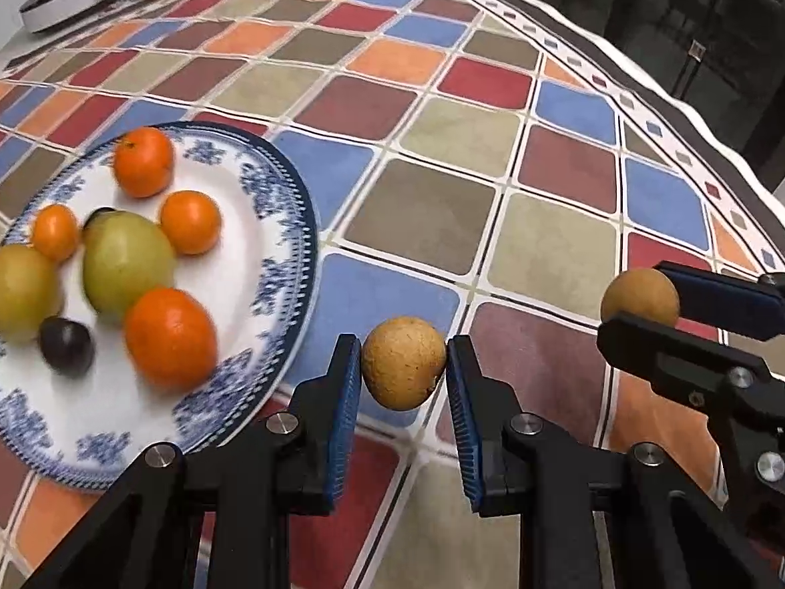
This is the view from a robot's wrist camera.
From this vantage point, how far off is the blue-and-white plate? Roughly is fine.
The range from the camera to the blue-and-white plate is 0.12 m.
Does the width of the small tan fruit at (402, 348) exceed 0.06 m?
No
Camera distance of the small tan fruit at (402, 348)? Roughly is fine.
The depth at the small tan fruit at (402, 348) is 0.11 m.
